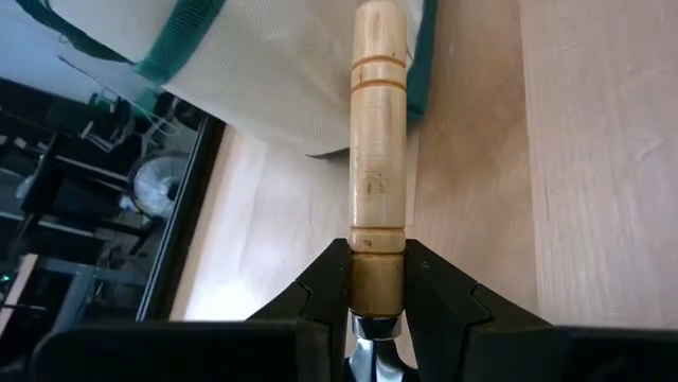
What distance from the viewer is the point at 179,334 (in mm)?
35

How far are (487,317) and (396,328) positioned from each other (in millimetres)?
35

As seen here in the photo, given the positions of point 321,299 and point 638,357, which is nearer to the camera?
point 638,357

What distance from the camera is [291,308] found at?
0.207 feet

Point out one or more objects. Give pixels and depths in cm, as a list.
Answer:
- trowel (378, 138): 9.8 cm

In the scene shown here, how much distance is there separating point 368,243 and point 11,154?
326.1 cm

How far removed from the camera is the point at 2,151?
234.8 cm

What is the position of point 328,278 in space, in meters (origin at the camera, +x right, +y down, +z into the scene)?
(-0.003, 0.019, 0.077)

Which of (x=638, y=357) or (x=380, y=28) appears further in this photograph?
(x=380, y=28)

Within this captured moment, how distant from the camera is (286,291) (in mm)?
71

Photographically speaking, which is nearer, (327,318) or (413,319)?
(327,318)

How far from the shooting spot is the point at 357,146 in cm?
10.1

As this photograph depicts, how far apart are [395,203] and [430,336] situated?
1.46 inches

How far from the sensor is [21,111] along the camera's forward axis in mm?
2526

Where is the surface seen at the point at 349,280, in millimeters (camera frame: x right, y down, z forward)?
(2, 22, 88)

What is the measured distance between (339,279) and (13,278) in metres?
2.878

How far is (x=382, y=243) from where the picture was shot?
0.094 m

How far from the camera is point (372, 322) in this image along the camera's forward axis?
9.0cm
